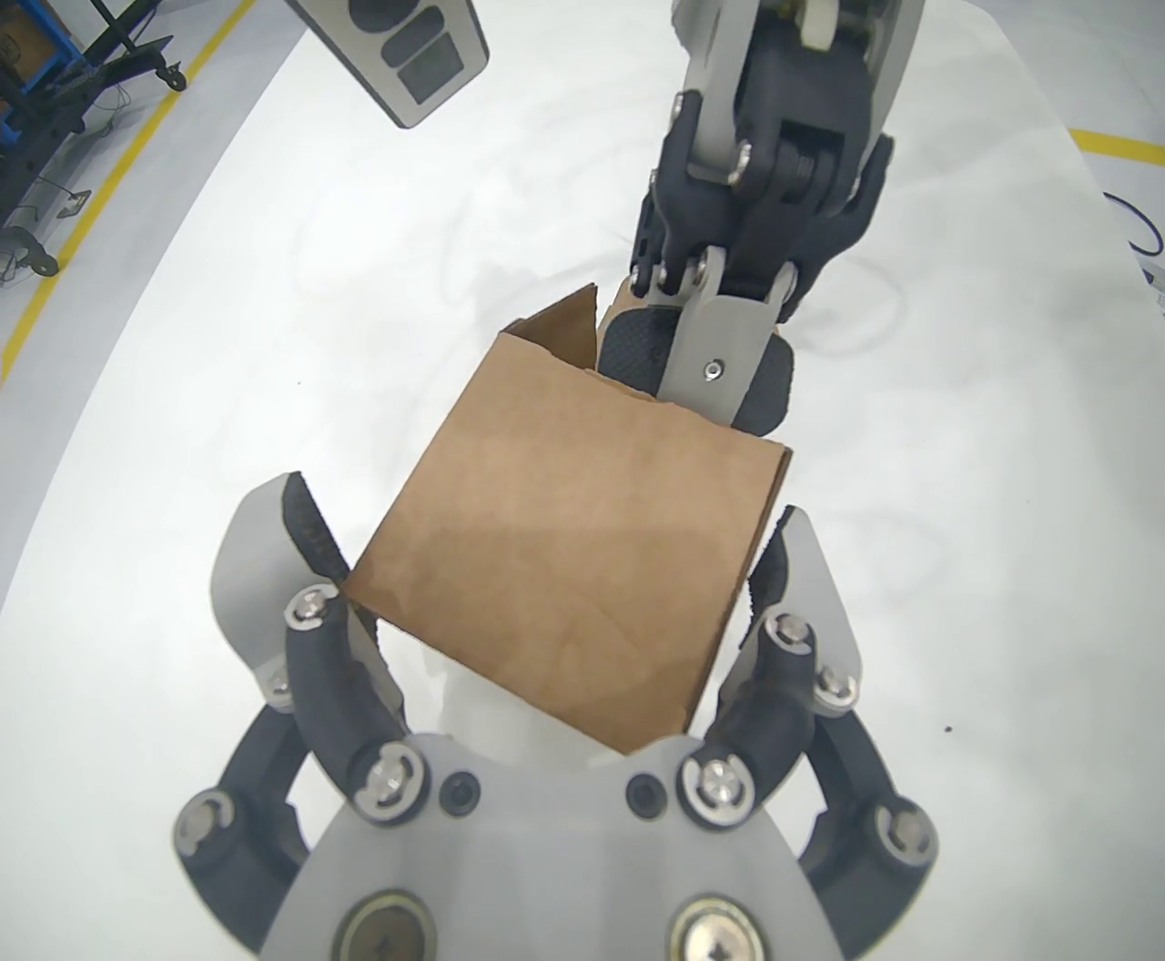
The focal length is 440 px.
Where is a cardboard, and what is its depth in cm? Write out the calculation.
Pixel: (568, 541)
Endpoints: (442, 425), (735, 599)
Size in the image = sqrt((735 - 442)**2 + (599 - 425)**2) = 341 px
Actual size ~ 7.8 cm
Distance = focal length * actual size / size in the image = 440 * 7.8 / 341 = 10.1 cm
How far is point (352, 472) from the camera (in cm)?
19.7
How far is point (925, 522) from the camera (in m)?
0.17
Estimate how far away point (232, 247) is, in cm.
25.5
